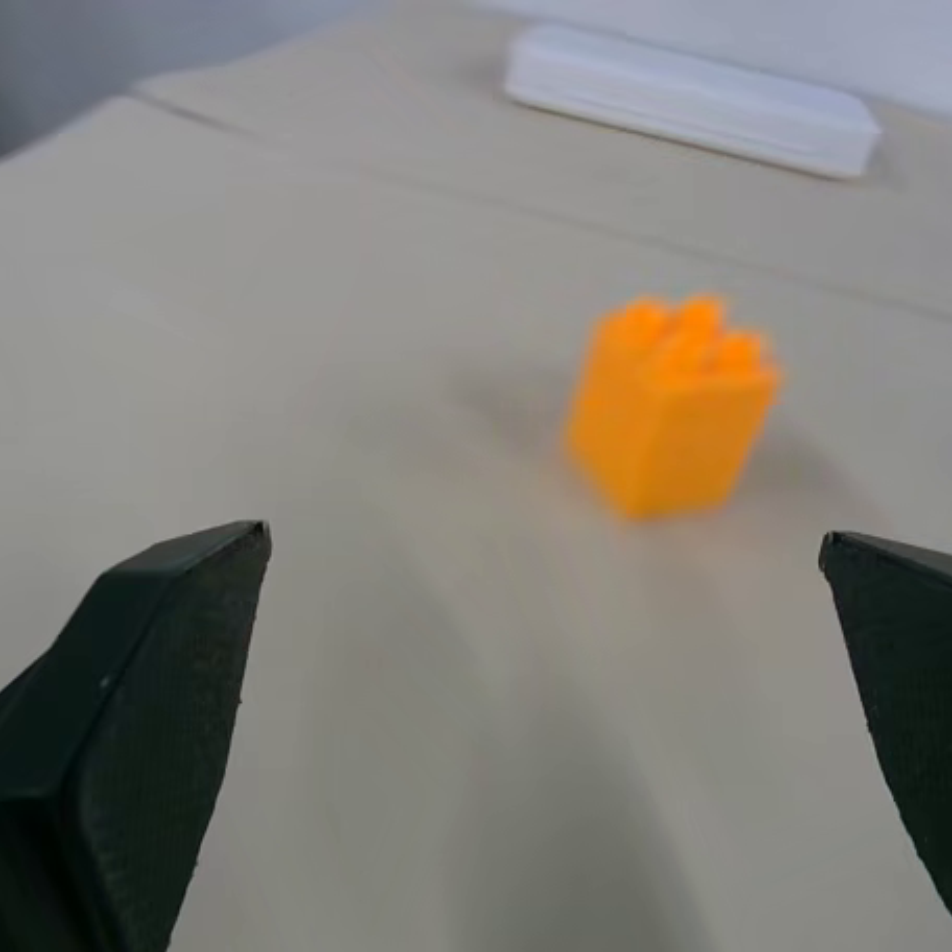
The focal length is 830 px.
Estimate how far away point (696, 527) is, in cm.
18.8
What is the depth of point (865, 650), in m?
0.092
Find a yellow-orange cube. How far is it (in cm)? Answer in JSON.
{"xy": [675, 395], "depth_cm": 17.3}
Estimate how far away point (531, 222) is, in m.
0.312
